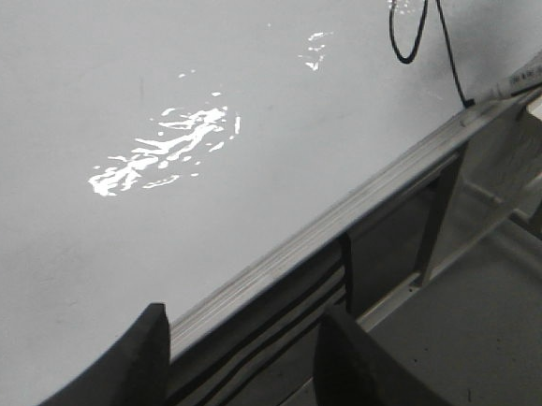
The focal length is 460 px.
the marker distance from lens:
33.7 cm
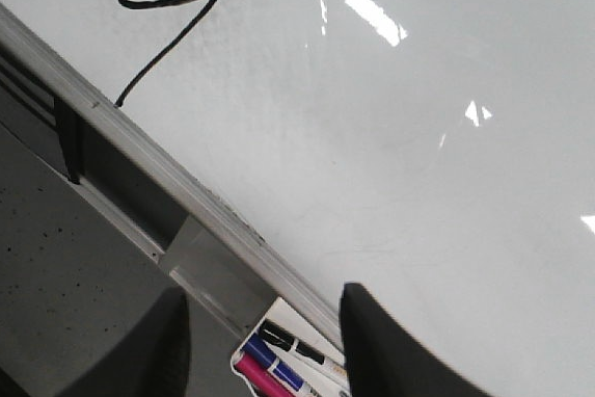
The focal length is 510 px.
the marker at pixel column 245, row 365 distance from lens:
44.0 cm
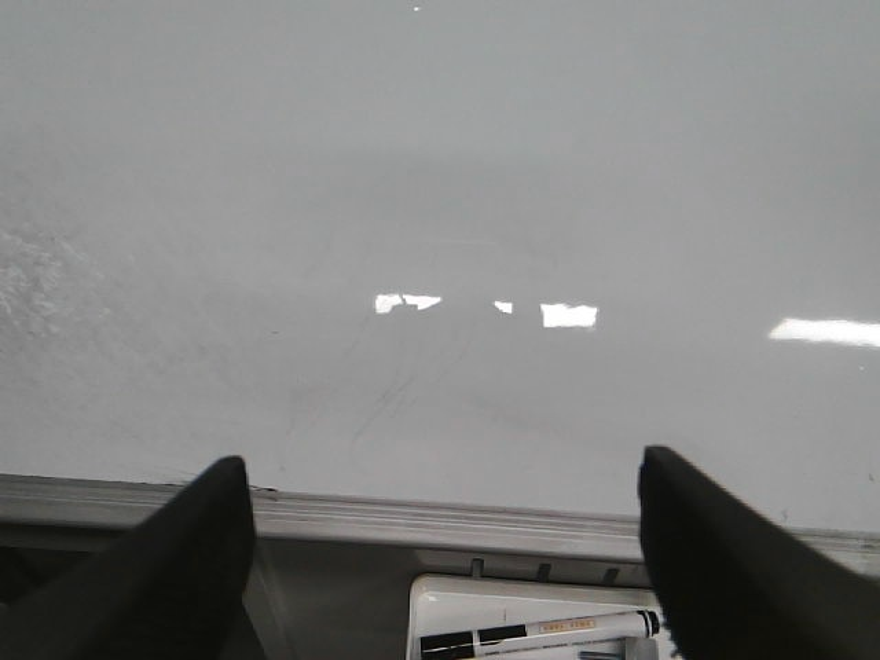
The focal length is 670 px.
the marker at pixel column 646, row 619 distance from lens:
40.6 cm
